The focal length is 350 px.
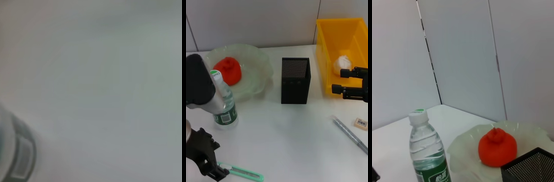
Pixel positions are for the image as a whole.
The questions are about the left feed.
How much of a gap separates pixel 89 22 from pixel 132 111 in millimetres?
83

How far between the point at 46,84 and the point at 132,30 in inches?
3.21

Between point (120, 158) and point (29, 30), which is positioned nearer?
point (120, 158)

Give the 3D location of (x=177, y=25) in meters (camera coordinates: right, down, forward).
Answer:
(0.071, -0.054, 0.283)

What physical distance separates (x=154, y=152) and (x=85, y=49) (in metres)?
0.097

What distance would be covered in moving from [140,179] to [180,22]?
0.428ft

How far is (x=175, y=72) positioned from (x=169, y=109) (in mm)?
31

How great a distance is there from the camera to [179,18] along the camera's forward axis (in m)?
0.285

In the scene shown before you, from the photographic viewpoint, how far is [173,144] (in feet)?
0.842

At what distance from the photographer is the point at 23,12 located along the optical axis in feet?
0.962

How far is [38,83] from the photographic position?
275mm

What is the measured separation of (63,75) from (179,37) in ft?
0.325

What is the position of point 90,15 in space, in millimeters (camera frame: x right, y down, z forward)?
(-1, -63, 290)

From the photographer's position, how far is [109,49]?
0.919ft

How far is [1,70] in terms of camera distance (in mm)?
280

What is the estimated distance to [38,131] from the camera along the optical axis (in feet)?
0.869

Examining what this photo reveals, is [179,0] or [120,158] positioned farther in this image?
[179,0]

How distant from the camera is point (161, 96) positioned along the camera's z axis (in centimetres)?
26.7

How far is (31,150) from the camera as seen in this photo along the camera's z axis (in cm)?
21.7

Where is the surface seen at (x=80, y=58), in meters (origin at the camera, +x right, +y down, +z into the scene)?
(-0.009, -0.026, 0.279)
